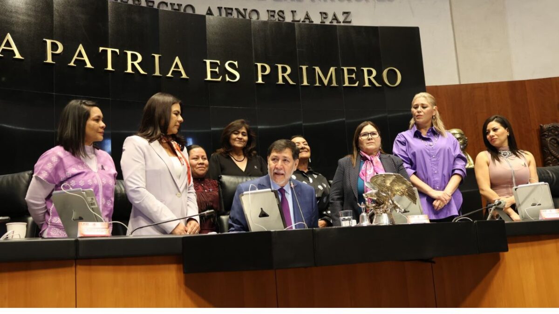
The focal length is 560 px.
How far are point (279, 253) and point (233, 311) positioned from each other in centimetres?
27

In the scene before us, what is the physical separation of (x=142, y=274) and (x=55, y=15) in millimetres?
3688

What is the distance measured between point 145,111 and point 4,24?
97.6 inches

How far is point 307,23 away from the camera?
6320 mm

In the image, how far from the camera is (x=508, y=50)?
7254mm

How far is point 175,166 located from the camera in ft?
9.35

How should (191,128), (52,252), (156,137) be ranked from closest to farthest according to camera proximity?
1. (52,252)
2. (156,137)
3. (191,128)

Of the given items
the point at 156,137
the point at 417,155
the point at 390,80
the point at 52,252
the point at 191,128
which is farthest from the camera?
the point at 390,80

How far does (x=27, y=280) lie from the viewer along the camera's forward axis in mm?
1866

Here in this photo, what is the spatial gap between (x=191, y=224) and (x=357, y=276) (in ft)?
2.98

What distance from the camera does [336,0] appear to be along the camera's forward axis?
7.14m

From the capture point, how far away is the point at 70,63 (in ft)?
16.1

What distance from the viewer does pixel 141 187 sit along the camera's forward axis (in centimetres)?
270

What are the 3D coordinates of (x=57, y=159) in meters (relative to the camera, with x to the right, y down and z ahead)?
(-1.10, 0.01, 2.77)

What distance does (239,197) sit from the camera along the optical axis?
102 inches

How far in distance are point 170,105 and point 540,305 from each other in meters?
1.99

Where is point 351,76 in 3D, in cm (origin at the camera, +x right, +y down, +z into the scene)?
(83, -93, 640)

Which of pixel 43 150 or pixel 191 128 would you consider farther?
pixel 191 128

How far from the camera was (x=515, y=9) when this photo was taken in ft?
24.1

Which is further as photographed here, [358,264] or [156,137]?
[156,137]

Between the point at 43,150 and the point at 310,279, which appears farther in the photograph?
the point at 43,150

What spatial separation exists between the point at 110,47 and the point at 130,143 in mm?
2735

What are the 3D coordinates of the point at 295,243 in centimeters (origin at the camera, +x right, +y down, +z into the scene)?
(6, 31, 198)
